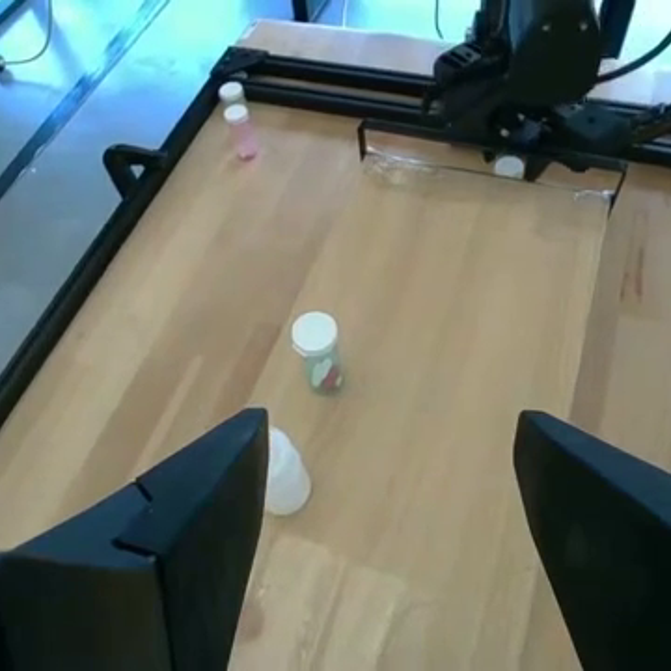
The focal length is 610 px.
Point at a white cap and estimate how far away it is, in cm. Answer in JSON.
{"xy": [314, 328], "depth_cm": 34.5}
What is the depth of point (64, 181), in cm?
204.3
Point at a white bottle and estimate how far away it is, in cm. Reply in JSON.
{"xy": [287, 481], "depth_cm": 32.4}
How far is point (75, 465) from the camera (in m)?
0.54
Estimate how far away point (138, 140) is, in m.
2.12
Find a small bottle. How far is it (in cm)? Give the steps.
Pixel: (233, 112)
Opposite edges: (232, 104), (250, 159)
Span in the image = √((250 - 232)² + (159 - 104)²) = 58 px
Actual span ≈ 6.5 cm
Depth = focal length · actual span / span in the image = 610 · 6.5 / 58 = 68.4 cm
